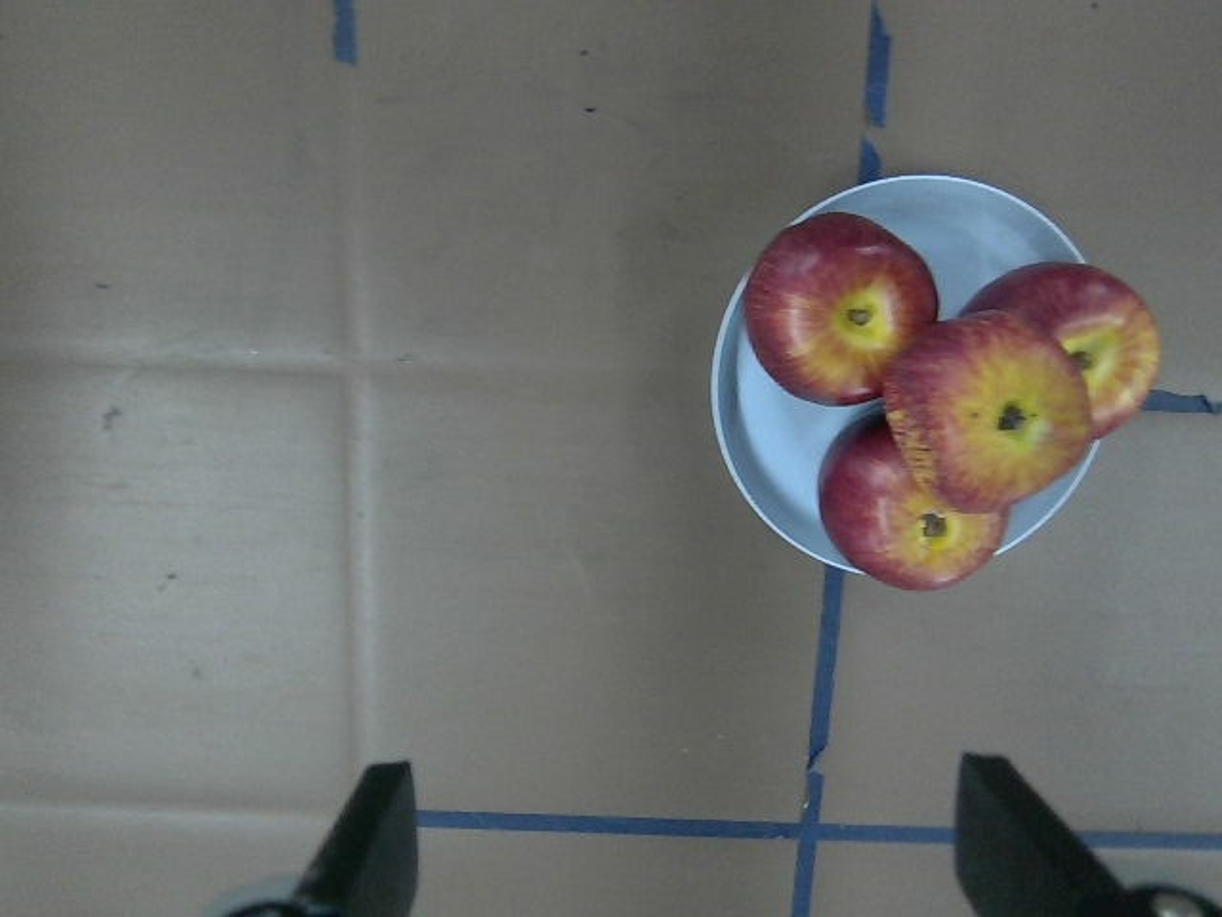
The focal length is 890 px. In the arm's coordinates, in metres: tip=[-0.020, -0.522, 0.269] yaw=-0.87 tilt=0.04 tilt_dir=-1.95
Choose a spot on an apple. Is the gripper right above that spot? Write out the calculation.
Apple: at (837, 297)
Going straight down, the gripper lands at: (634, 503)
Gap right in the image ~ 0.079 m
Gap up in the image ~ 0.093 m
Image right, in the arm's axes = (cos(yaw), sin(yaw)) = (cos(-0.87), sin(-0.87)) = (0.645, -0.764)
Image up, in the arm's axes = (-sin(yaw), cos(yaw)) = (0.764, 0.645)
Move = gap right * image right + gap up * image up = 0.079 * (0.645, -0.764) + 0.093 * (0.764, 0.645) = (0.122, 0.000) m
Goal = tip + move = (-0.020, -0.522) + (0.122, 0.000) = (0.102, -0.522) m
Length of the move = sqrt(0.122**2 + 0.000**2) = 0.122 m
Lined up (within 0.02 m)? 0.122 >= 0.02, so no
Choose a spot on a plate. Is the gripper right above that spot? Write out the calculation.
Plate: at (969, 228)
Going straight down, the gripper lands at: (634, 503)
Gap right in the image ~ 0.155 m
Gap up in the image ~ 0.125 m
Image right, in the arm's axes = (cos(yaw), sin(yaw)) = (cos(-0.87), sin(-0.87)) = (0.645, -0.764)
Image up, in the arm's axes = (-sin(yaw), cos(yaw)) = (0.764, 0.645)
Move = gap right * image right + gap up * image up = 0.155 * (0.645, -0.764) + 0.125 * (0.764, 0.645) = (0.195, -0.038) m
Goal = tip + move = (-0.020, -0.522) + (0.195, -0.038) = (0.175, -0.560) m
Length of the move = sqrt(0.195**2 + (-0.038)**2) = 0.199 m
Lined up (within 0.02 m)? 0.199 >= 0.02, so no
